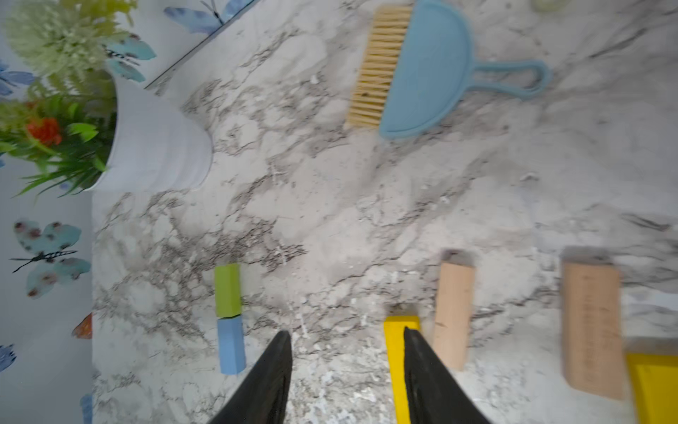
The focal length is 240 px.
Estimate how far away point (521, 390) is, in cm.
17.8
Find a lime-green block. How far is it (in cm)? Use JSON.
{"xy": [227, 274], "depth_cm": 29.8}
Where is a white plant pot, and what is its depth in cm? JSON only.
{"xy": [161, 152], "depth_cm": 26.7}
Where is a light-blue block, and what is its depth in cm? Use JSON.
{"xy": [229, 325], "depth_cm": 29.1}
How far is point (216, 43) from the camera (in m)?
0.363
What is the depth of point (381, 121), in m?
0.228
